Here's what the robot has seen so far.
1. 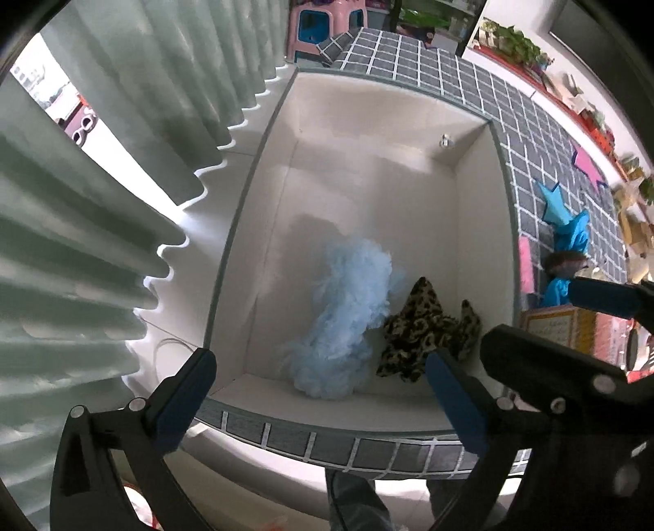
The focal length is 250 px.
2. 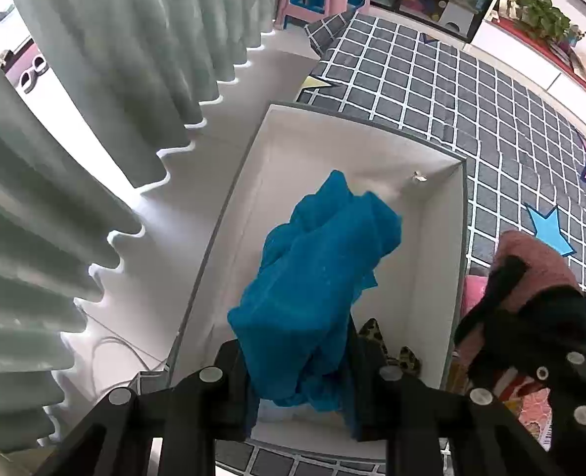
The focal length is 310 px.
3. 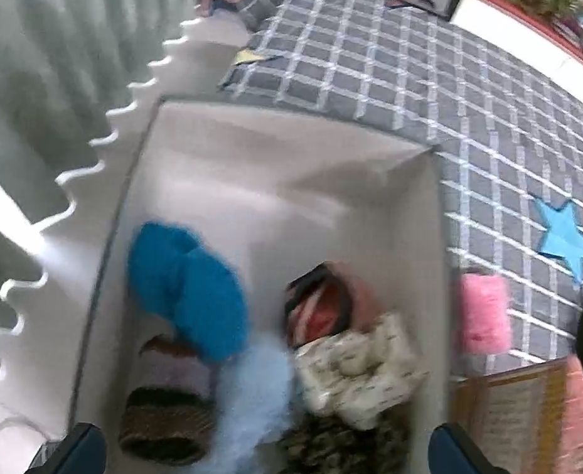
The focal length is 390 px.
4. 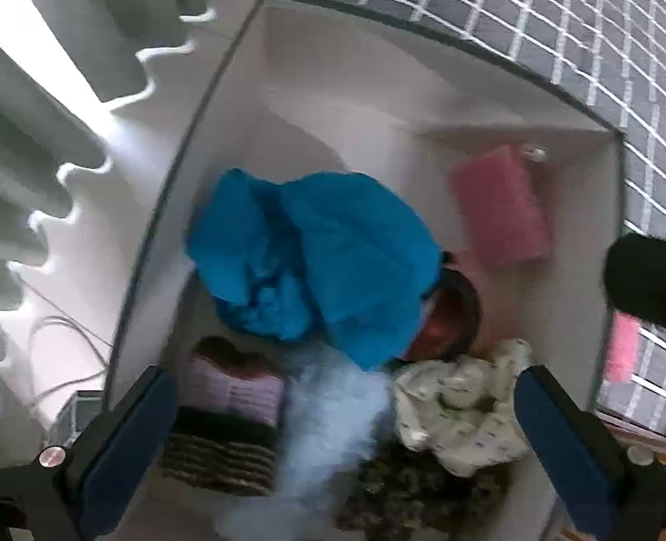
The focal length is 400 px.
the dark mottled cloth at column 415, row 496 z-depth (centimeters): 18.4
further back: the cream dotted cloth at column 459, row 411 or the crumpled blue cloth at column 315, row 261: cream dotted cloth
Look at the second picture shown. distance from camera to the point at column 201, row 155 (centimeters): 97.4
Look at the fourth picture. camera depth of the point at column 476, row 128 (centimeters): 22.0
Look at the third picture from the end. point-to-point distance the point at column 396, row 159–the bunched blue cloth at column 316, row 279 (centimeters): 25.9
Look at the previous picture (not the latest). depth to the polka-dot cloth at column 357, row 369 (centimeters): 23.8
